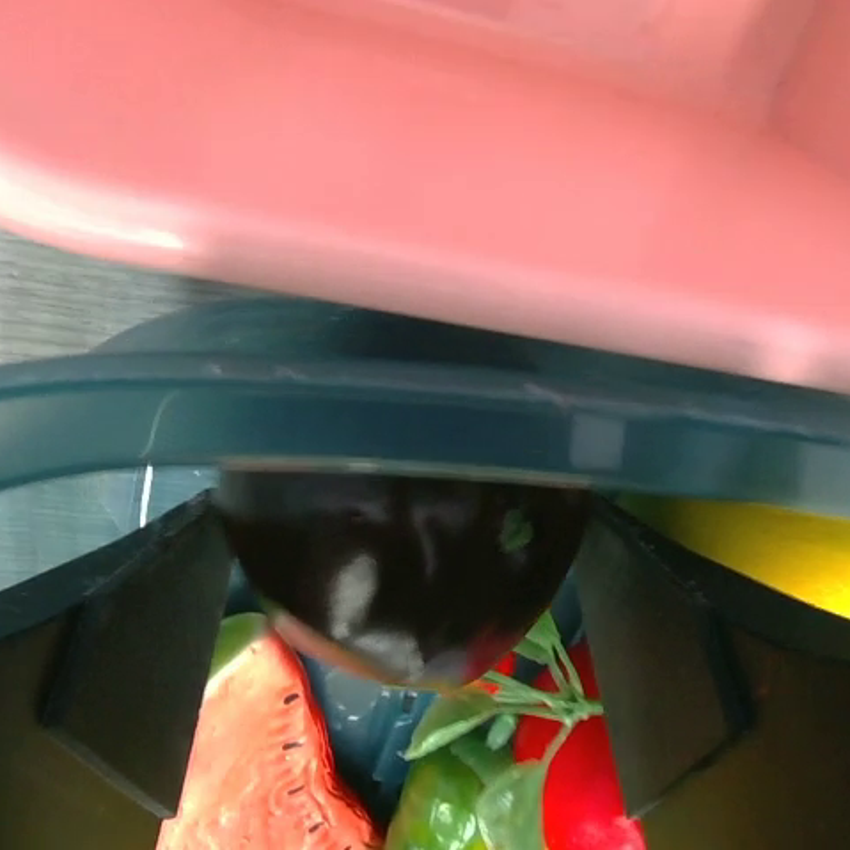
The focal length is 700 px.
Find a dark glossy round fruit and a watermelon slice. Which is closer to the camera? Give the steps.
Dark glossy round fruit: at (394, 566), depth: about 9.9 cm
Watermelon slice: at (259, 763), depth: about 19.8 cm
Depths: 9.9 < 19.8
Closer to the camera: dark glossy round fruit
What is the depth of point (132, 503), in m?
0.175
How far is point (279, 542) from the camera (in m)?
0.103
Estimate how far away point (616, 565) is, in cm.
11.7
